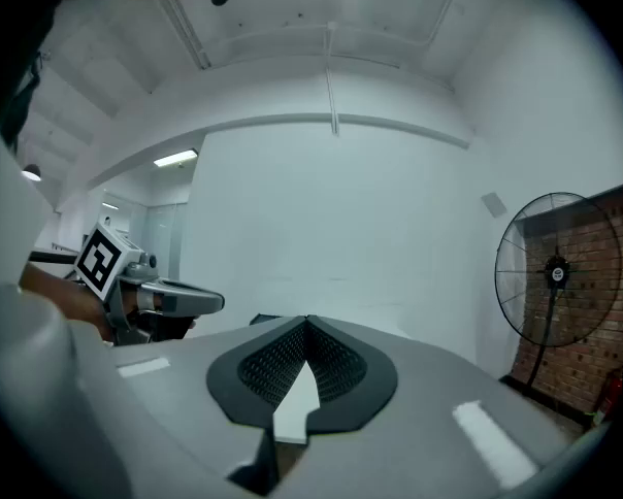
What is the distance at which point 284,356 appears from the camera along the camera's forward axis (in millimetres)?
78

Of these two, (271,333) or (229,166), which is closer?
(271,333)

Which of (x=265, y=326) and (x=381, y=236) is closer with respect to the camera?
(x=265, y=326)

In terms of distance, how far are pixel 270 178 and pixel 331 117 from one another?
62.4 centimetres

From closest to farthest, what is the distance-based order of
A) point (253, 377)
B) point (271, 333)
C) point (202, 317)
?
point (253, 377)
point (271, 333)
point (202, 317)

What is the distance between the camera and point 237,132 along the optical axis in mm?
921

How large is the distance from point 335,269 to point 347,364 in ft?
2.556

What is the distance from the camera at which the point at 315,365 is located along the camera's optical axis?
0.285 feet

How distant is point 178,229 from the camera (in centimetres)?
247.6

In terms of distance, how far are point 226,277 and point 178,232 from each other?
2.684 meters

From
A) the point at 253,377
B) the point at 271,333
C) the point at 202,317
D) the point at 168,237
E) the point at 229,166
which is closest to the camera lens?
the point at 253,377

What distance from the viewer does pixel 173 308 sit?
0.454ft

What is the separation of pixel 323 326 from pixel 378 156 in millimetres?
1114

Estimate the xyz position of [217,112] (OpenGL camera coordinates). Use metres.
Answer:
(-0.777, 1.117, -0.895)

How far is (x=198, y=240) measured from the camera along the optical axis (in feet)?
2.824

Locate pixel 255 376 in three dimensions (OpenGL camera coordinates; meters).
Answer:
(-0.025, -0.057, -0.057)

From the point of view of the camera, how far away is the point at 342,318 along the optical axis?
31.84 inches

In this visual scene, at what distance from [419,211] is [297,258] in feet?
2.621

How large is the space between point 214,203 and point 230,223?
0.638 feet

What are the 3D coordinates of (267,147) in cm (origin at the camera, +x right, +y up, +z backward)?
(-29.1, 67.5, -89.9)

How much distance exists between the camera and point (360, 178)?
86.8cm

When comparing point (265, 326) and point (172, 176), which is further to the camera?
point (172, 176)

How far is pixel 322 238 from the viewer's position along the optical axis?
84.5 centimetres
